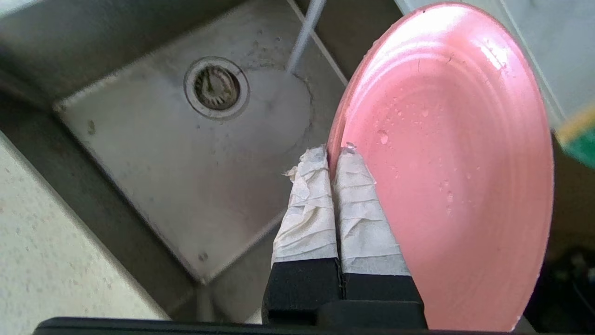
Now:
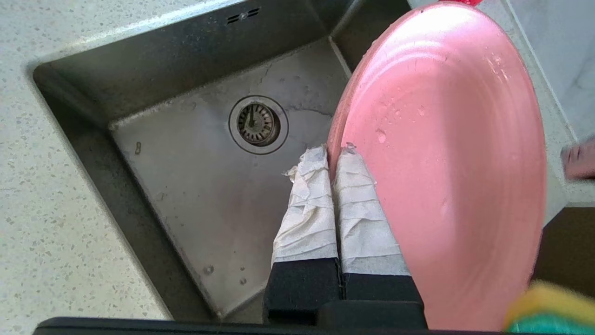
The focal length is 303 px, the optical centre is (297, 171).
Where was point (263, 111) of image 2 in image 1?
[219, 73]
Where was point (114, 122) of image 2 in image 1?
[58, 102]
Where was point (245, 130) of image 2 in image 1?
[204, 95]
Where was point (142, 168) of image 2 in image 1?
[99, 148]
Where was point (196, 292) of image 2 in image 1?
[176, 263]
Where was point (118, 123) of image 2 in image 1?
[63, 103]
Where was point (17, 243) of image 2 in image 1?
out of view
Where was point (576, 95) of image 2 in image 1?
[531, 18]
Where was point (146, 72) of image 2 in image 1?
[78, 42]
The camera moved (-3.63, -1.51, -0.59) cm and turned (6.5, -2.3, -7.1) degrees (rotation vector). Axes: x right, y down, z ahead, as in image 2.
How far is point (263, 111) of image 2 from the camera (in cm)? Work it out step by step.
In image 1: (219, 73)
Lens distortion: small
Corrected for the turn = (219, 73) rotated by (-6.5, 2.3, 7.1) degrees = (244, 103)
Parallax in x = 244 - 263 = -19 px
Pixels from centre = 244 - 297 = -53 px
Depth = (focal length * move right - pixels from centre * move ahead) / parallax = (303 * (-3.63) - (-53) * (-0.59)) / (-19) = (-1099.89 - 31.27) / (-19) = -1131.16 / (-19) = 59.5 cm
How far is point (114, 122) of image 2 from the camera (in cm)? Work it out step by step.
In image 1: (58, 102)
Lens distortion: small
Corrected for the turn = (58, 102) rotated by (-6.5, 2.3, 7.1) degrees = (90, 112)
Parallax in x = 90 - 114 = -24 px
Pixels from centre = 90 - 297 = -207 px
Depth = (focal length * move right - pixels from centre * move ahead) / parallax = (303 * (-3.63) - (-207) * (-0.59)) / (-24) = (-1099.89 - 122.13) / (-24) = -1222.02 / (-24) = 50.9 cm
